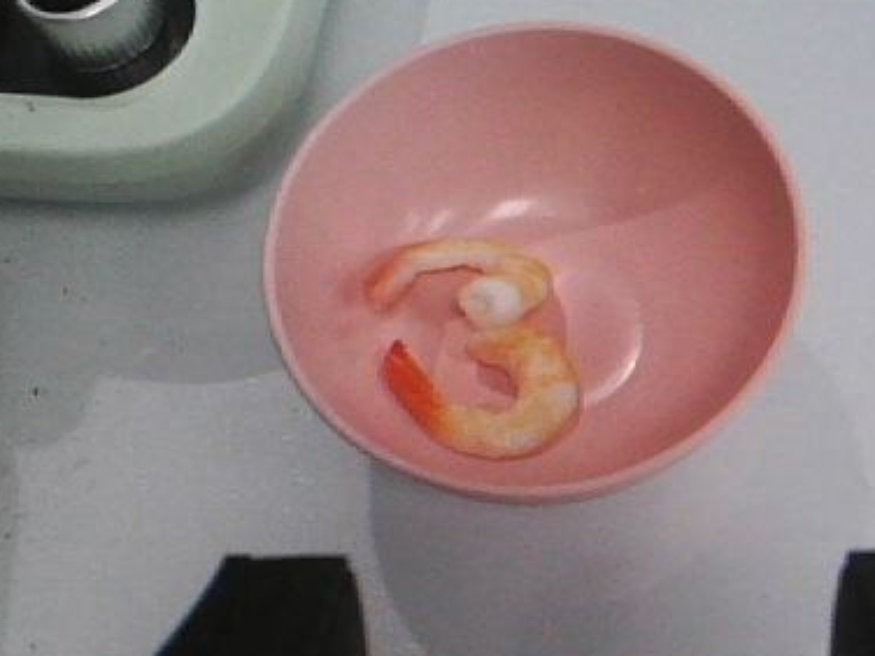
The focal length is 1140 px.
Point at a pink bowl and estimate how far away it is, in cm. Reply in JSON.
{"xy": [582, 145], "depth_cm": 33.6}
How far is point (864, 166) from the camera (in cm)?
36.0
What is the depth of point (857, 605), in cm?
10.0
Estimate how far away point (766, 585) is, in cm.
30.5
